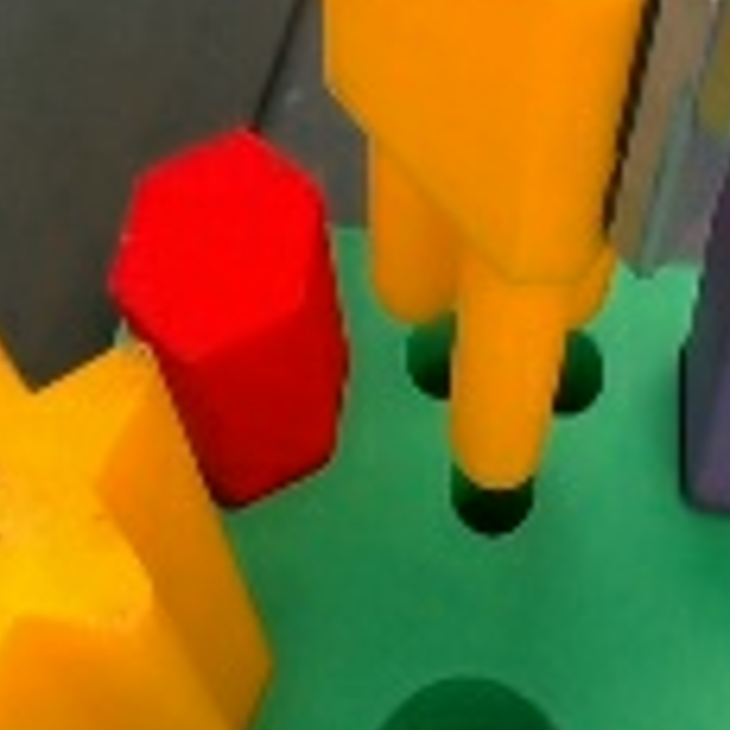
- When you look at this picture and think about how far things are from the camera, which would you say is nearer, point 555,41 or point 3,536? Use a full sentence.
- Of point 555,41 and point 3,536, the camera is closer to point 555,41.
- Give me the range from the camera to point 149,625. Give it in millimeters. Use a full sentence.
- Point 149,625 has a depth from the camera of 144 mm.
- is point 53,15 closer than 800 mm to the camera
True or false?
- true
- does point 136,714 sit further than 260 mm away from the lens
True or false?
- false
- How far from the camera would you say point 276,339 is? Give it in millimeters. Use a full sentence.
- The depth of point 276,339 is 226 mm.
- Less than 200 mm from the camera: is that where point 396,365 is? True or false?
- false
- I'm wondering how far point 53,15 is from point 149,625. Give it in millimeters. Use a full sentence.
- From point 149,625 to point 53,15 it is 223 mm.
